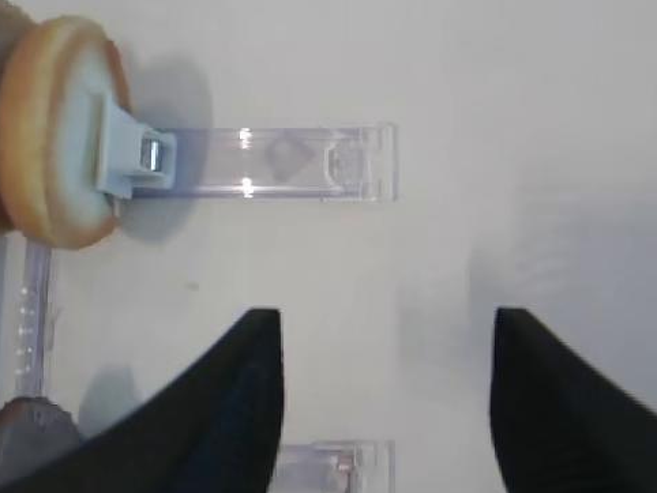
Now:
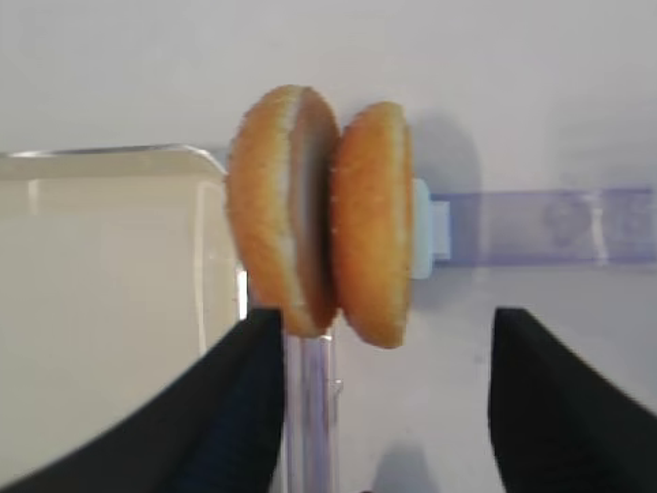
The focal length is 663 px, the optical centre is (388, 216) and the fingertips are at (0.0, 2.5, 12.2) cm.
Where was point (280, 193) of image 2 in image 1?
out of view
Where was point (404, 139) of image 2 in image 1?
[68, 40]
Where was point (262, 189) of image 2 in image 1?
out of view
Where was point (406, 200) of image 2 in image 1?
[50, 91]
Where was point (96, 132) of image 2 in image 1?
out of view
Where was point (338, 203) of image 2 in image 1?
out of view
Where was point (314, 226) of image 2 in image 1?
out of view
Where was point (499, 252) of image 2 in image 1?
[219, 183]
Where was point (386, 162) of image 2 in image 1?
[38, 56]
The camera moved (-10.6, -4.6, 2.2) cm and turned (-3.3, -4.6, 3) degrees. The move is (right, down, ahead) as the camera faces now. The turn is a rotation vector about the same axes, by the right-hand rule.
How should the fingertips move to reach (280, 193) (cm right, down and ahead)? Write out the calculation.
In image 1: out of view, so can't triangulate
Estimated depth ≈ 20.9 cm
Right of the camera = (x − centre x) × depth ÷ focal length = (280 − 388) × 20.9 ÷ 663 = -3.4 cm
Down from the camera = (y − centre y) × depth ÷ focal length = (193 − 216) × 20.9 ÷ 663 = -0.7 cm
Offset = (right, down, depth) − fingertips = (-3.4, -0.7, 20.9) − (0.0, 2.5, 12.2) = (-3.4, -3.2, 8.7) cm
If I closed now, would that point be between the fingertips? no
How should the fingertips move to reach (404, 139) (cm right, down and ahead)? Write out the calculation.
In image 1: (68, 40)
Lens distortion: small
Without the rotation = (68, 40) rotated by (3.3, 4.6, -3) degrees = (117, 21)
Parallax in x = 117 − 404 = -287 px
Pixels from centre = 117 − 388 = -271 px
Depth = (focal length × move right − pixels from centre × move ahead) ÷ parallax = (663 × (-10.6) − (-271) × 2.2) ÷ (-287) = (-7027.8 − (-596.2)) ÷ (-287) = -6431.6 ÷ (-287) = 22.4 cm
Right of the camera = (x − centre x) × depth ÷ focal length = (404 − 388) × 22.4 ÷ 663 = 0.5 cm
Down from the camera = (y − centre y) × depth ÷ focal length = (139 − 216) × 22.4 ÷ 663 = -2.6 cm
Offset = (right, down, depth) − fingertips = (0.5, -2.6, 22.4) − (0.0, 2.5, 12.2) = (0.5, -5.1, 10.2) cm
If I closed now, would that point be between the fingertips? no
